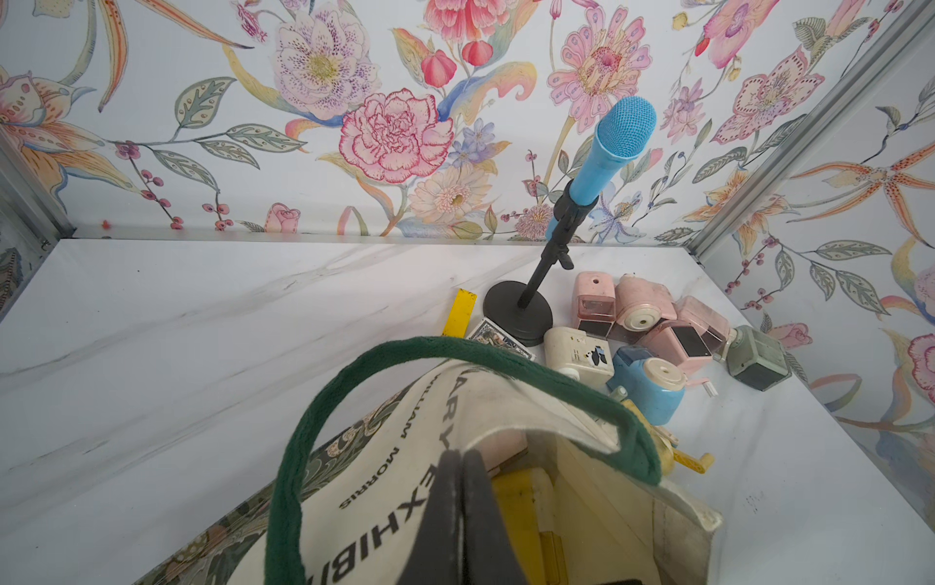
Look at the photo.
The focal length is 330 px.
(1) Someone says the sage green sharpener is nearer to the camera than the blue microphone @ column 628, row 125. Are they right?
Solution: no
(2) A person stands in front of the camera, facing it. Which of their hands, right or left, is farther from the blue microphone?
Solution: right
